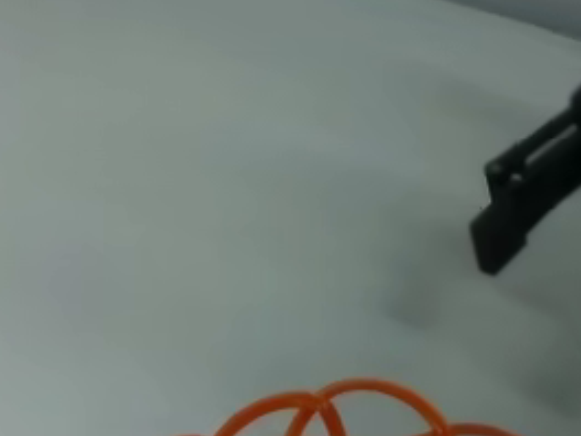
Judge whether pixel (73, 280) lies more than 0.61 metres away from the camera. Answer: No.
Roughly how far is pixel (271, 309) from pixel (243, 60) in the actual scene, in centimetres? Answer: 22.9
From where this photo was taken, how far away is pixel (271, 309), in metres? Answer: 0.446
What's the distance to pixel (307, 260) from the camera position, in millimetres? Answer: 481
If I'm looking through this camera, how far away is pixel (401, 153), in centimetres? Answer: 58.8
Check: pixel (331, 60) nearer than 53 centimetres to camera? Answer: No.
